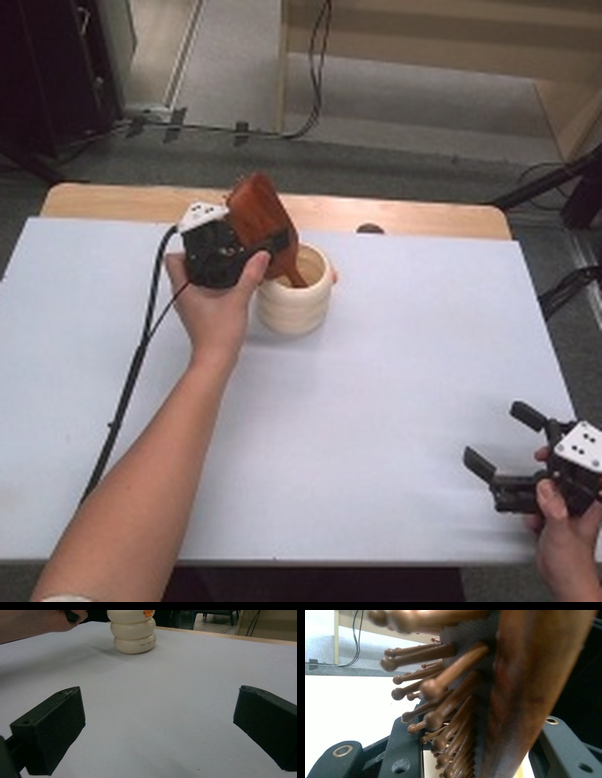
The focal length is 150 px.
Input: Tell me how far into the scene the spot at pixel <332, 738> sits, measured from the camera. A rough figure will do.
Output: 18 cm
Input: What's the camera's distance to the spot at pixel <591, 669>? A rough figure will do.
Output: 86 cm
Input: Give me the range from the camera to the spot at pixel <351, 710>. A rough figure will do.
Output: 22 cm
Input: which is nearer, the spot at pixel <322, 683> or the spot at pixel <335, 620>
Output: the spot at pixel <322, 683>
